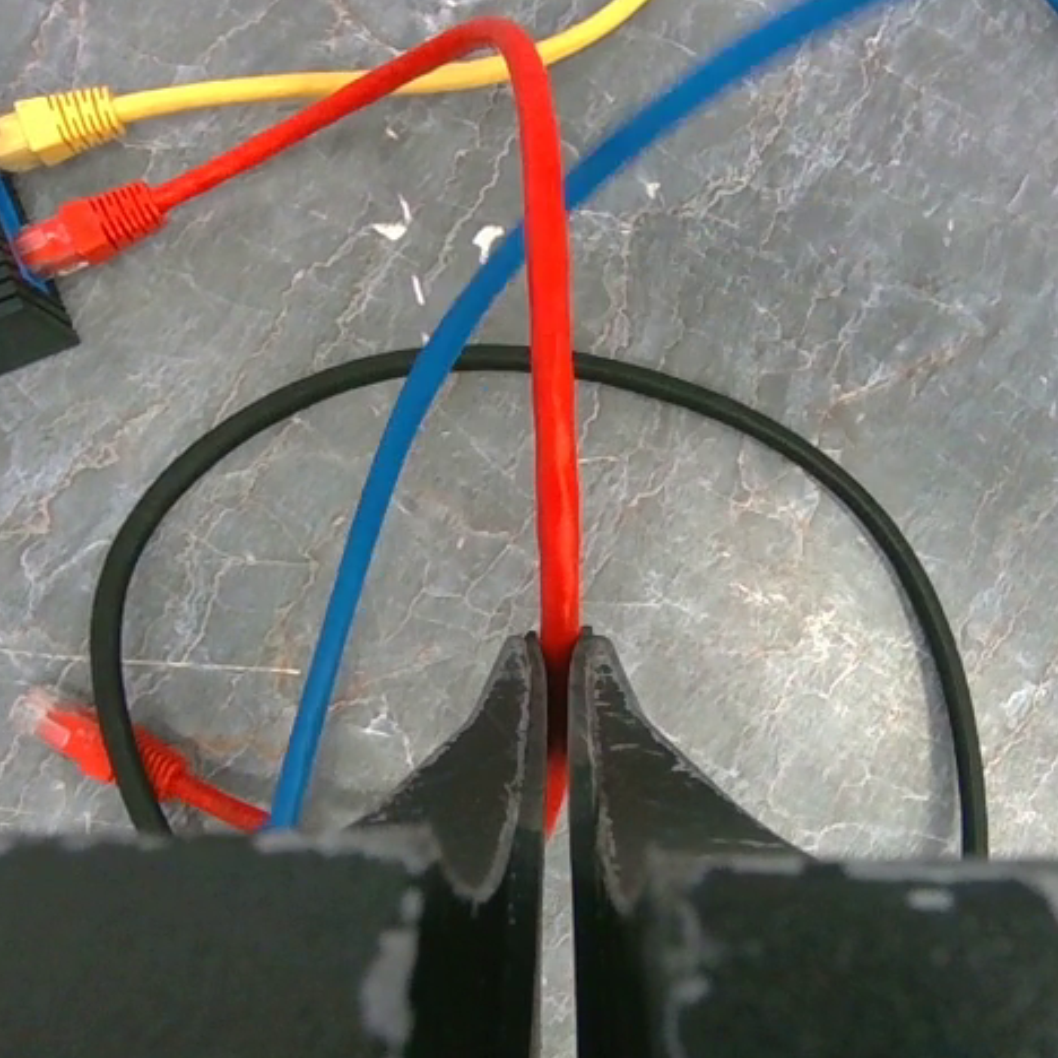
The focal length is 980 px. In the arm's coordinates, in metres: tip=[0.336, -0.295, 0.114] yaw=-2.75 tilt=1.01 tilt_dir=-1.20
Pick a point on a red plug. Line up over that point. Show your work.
Red plug: pixel (98, 224)
Going straight down, the gripper lands at: (554, 663)
Offset right in the picture ≈ -0.111 m
Offset up in the picture ≈ 0.108 m
Picture right, in the arm's axes = (cos(yaw), sin(yaw)) = (cos(-2.75), sin(-2.75)) = (-0.924, -0.382)
Picture up, in the arm's axes = (-sin(yaw), cos(yaw)) = (0.382, -0.924)
Move = offset right * picture right + offset up * picture up = -0.111 * (-0.924, -0.382) + 0.108 * (0.382, -0.924) = (0.144, -0.057) m
Target = tip + move = (0.336, -0.295) + (0.144, -0.057) = (0.480, -0.352) m
Length of the move = sqrt(0.144^2 + (-0.057)^2) = 0.155 m
Lined up already (within 0.02 m)? 0.155 >= 0.02, so no
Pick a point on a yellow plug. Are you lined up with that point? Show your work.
Yellow plug: pixel (64, 123)
Going straight down, the gripper lands at: (554, 663)
Offset right in the picture ≈ -0.122 m
Offset up in the picture ≈ 0.135 m
Picture right, in the arm's axes = (cos(yaw), sin(yaw)) = (cos(-2.75), sin(-2.75)) = (-0.924, -0.382)
Picture up, in the arm's axes = (-sin(yaw), cos(yaw)) = (0.382, -0.924)
Move = offset right * picture right + offset up * picture up = -0.122 * (-0.924, -0.382) + 0.135 * (0.382, -0.924) = (0.164, -0.078) m
Target = tip + move = (0.336, -0.295) + (0.164, -0.078) = (0.500, -0.373) m
Length of the move = sqrt(0.164^2 + (-0.078)^2) = 0.182 m
Lined up (within 0.02 m)? 0.182 >= 0.02, so no
